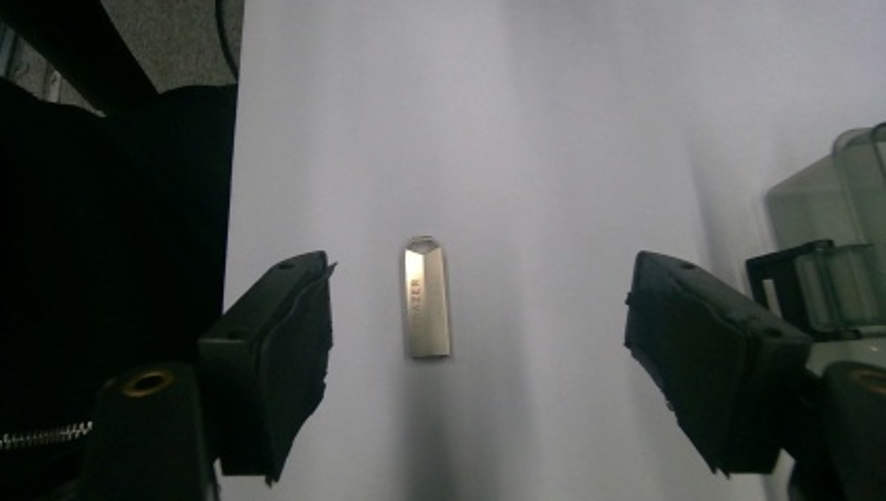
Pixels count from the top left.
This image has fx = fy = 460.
Report the longest visible dimension of the small silver USB stick @ <427, 301>. Use centimetres.
It's about 3.9 cm long.
how wide the small silver USB stick @ <427, 301> is? Use centimetres.
Something like 1.3 cm.
Find the distance between the small silver USB stick @ <427, 301> and the camera. Use centimetres.
Roughly 14.3 cm.
